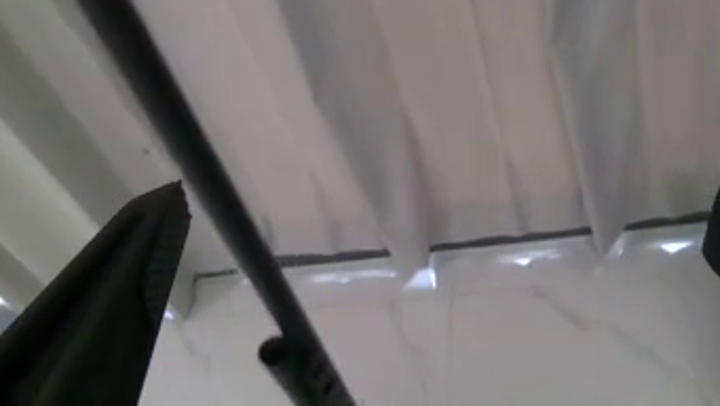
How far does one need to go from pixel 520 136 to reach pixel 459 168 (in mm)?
136

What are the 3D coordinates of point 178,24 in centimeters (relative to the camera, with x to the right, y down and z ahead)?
(-28.5, -28.2, 110.7)

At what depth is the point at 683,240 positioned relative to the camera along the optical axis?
4.220 ft

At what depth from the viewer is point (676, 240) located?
1289 millimetres

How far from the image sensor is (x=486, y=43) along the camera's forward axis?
1.104m

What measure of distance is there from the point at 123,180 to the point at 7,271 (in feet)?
1.197

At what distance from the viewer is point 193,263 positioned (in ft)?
5.060

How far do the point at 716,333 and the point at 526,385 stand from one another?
341 mm

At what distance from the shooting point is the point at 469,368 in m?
1.244

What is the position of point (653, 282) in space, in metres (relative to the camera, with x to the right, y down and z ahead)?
(0.553, 0.150, 1.248)

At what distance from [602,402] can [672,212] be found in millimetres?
411

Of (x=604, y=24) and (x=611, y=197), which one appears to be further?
(x=611, y=197)

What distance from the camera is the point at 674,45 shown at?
1091 millimetres

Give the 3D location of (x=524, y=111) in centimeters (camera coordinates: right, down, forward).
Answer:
(29.5, -16.1, 120.4)

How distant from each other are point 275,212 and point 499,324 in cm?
52.2

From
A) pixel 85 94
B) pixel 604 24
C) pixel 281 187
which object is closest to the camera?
pixel 604 24

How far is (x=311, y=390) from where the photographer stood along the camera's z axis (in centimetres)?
49.7

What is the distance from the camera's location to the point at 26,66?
1.160 metres

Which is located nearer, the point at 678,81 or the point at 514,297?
the point at 678,81

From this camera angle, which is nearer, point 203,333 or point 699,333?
point 699,333

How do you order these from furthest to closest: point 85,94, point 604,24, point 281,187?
1. point 281,187
2. point 85,94
3. point 604,24

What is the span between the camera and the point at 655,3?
1.042m

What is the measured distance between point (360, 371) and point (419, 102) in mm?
523
